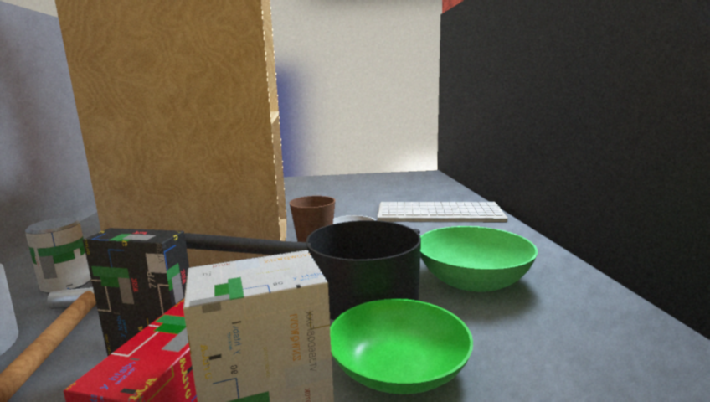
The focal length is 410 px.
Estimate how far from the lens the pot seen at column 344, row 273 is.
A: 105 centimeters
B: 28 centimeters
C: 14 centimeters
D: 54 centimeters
D

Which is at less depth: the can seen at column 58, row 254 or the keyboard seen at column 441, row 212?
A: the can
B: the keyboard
A

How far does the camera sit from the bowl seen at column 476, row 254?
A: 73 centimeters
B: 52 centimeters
A

